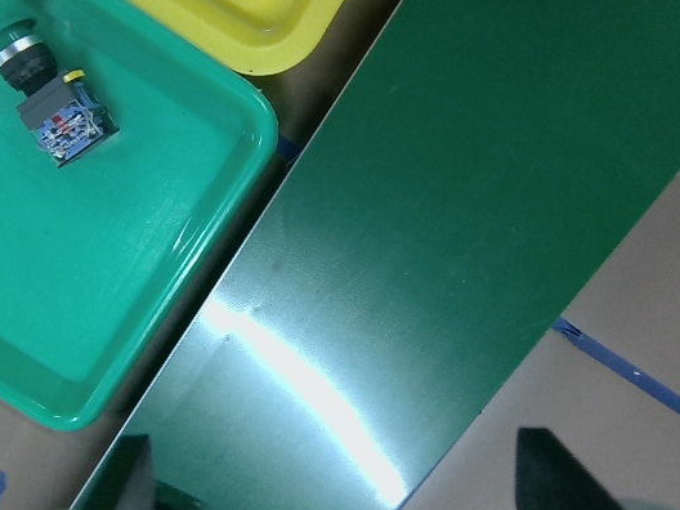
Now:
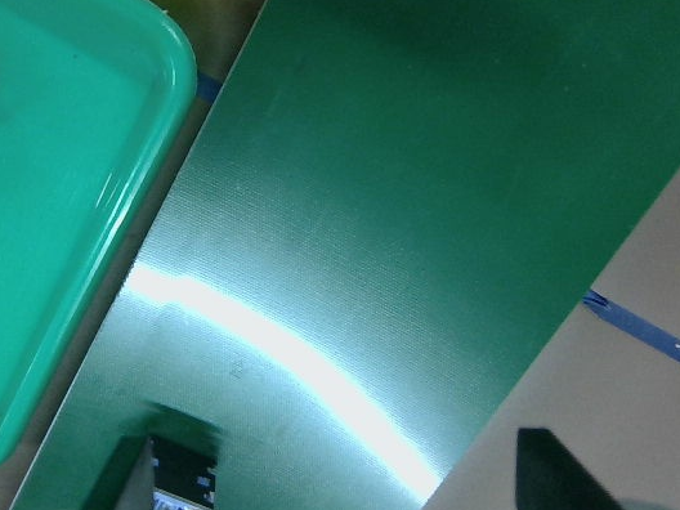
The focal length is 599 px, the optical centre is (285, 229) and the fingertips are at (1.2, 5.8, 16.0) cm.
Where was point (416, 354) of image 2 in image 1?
[409, 373]
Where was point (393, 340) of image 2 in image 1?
[393, 363]
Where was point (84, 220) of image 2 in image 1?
[175, 237]
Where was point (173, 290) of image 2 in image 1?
[232, 322]
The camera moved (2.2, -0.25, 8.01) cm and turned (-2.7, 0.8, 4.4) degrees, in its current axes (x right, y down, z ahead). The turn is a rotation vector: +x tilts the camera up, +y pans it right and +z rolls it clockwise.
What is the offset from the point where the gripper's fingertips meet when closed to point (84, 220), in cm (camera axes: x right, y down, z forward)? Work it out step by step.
Same point in image 1: (175, 237)
Lens distortion: small
With the camera's turn undone = (175, 237) rotated by (2.7, -0.8, -4.4) degrees = (166, 218)
Parallax in x = 166 - 84 = 82 px
Pixels from centre = 166 - 285 = -119 px
Depth = (focal length * move right - pixels from centre * move ahead) / parallax = (599 * 2.2 - (-119) * 8.01) / 82 = (1317.8 - (-953.19)) / 82 = 2270.99 / 82 = 27.7 cm
Right of the camera = (x - centre x) * depth / focal length = (84 - 285) * 27.7 / 599 = -9.3 cm
Down from the camera = (y - centre y) * depth / focal length = (220 - 229) * 27.7 / 599 = -0.4 cm
From the fingertips = (right, down, depth) - fingertips = (-9.3, -0.4, 27.7) - (1.2, 5.8, 16.0) = (-10.5, -6.2, 11.7) cm
Between the fingers? no
